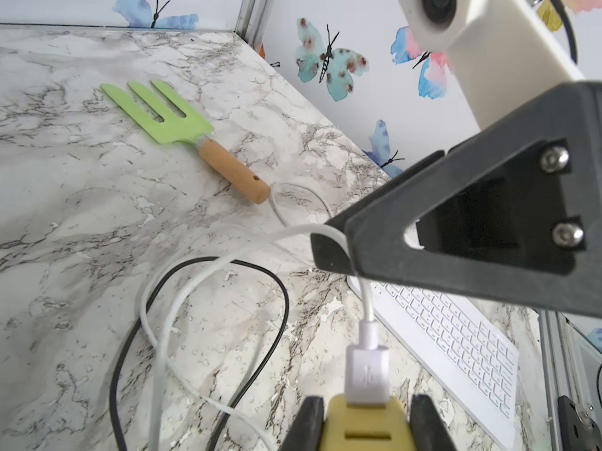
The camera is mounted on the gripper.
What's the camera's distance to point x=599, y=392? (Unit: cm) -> The camera is separated from point x=599, y=392 by 42 cm.
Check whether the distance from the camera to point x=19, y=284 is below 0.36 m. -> Yes
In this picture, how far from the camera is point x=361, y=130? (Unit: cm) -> Looking through the camera, point x=361, y=130 is about 61 cm away.
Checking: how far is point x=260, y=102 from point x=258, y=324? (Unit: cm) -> The straight-line distance between point x=260, y=102 and point x=258, y=324 is 33 cm.
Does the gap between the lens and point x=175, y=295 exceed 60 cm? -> No
